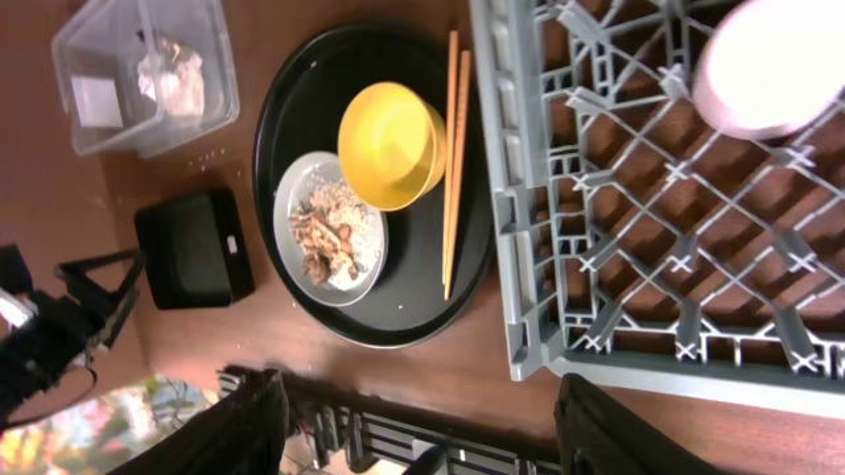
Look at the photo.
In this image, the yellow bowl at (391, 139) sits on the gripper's left.
